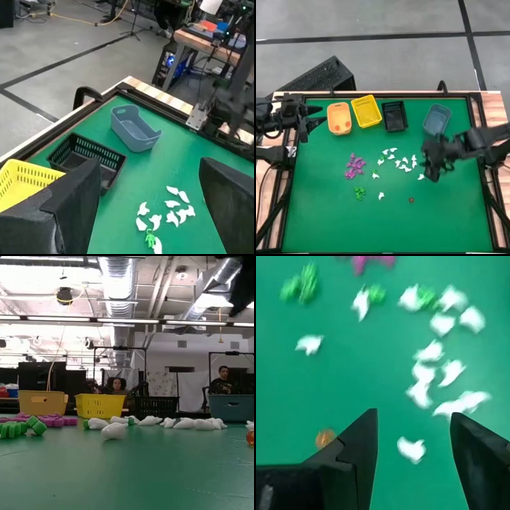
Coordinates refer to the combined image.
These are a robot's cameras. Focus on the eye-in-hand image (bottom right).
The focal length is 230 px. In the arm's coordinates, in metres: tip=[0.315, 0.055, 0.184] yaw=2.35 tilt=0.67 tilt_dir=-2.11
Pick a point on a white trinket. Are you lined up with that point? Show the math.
White trinket: pixel (411, 449)
Where the gripper would land if it went straight down: (431, 439)
Gap right in the image ≈ -0.025 m
Gap up in the image ≈ -0.012 m
Image right, in the arm's axes = (cos(yaw), sin(yaw)) = (cos(2.35), sin(2.35)) = (-0.703, 0.711)
Image up, in the arm's axes = (-sin(yaw), cos(yaw)) = (-0.711, -0.703)
Move = gap right × image right + gap up × image up = -0.025 × (-0.703, 0.711) + (-0.012) × (-0.711, -0.703) = (0.026, -0.009) m
Target = tip + move = (0.315, 0.055) + (0.026, -0.009) = (0.341, 0.046) m
Distance to move = √(0.026² + (-0.009)²) = 0.028 m
Lined up (within 0.02 m)? 0.028 ≥ 0.02, so no
